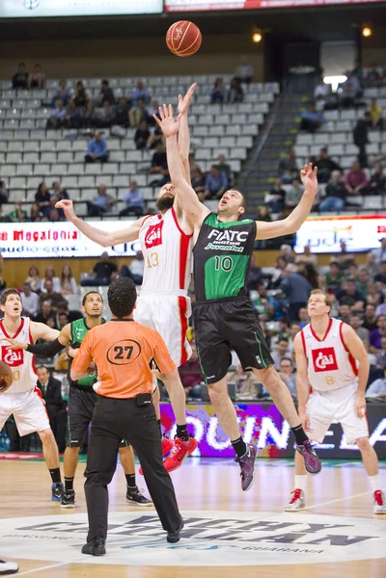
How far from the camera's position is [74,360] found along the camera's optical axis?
635cm

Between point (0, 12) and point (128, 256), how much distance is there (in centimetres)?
856

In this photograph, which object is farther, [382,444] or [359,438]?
[382,444]

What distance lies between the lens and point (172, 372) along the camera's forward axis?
662 centimetres

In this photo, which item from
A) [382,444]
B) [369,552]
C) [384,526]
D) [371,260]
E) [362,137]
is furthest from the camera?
[362,137]

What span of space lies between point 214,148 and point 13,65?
27.4 feet

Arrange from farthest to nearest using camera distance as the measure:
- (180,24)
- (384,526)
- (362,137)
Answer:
1. (362,137)
2. (180,24)
3. (384,526)

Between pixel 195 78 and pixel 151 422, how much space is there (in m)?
20.0

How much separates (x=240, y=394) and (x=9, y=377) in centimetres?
877

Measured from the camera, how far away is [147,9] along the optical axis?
2331 centimetres

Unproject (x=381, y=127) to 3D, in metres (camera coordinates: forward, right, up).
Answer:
(21.03, 4.17, 3.57)

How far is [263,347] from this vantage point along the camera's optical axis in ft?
24.5

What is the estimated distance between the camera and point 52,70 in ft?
89.6

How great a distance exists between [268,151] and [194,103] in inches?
109

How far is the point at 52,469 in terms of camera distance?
30.5 ft

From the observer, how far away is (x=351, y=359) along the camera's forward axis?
8727mm

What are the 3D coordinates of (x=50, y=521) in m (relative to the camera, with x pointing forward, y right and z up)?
(7.67, -1.15, -1.88)

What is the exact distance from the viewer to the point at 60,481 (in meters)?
9.32

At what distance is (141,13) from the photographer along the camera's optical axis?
23438 mm

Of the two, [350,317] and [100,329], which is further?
[350,317]

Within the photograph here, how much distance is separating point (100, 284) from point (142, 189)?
381 cm

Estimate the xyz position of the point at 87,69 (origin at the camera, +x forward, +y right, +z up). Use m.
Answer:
(27.22, -3.02, 6.28)
